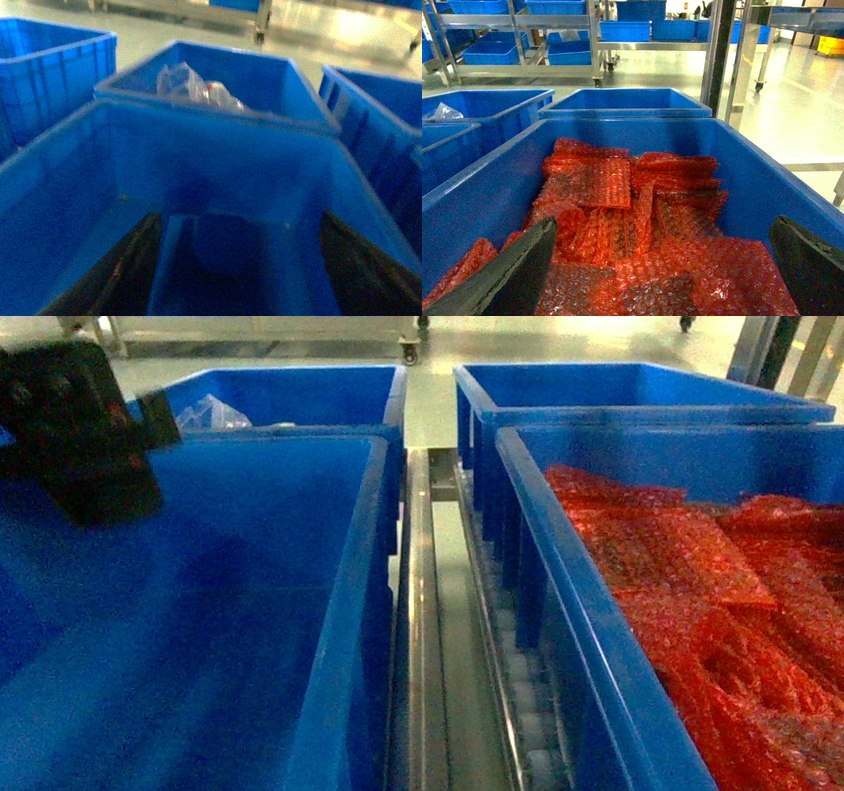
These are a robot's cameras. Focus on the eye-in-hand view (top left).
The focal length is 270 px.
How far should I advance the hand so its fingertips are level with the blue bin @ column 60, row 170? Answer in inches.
Around 6.1 inches
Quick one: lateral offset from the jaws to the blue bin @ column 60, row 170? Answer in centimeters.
Left: 16.6 centimeters
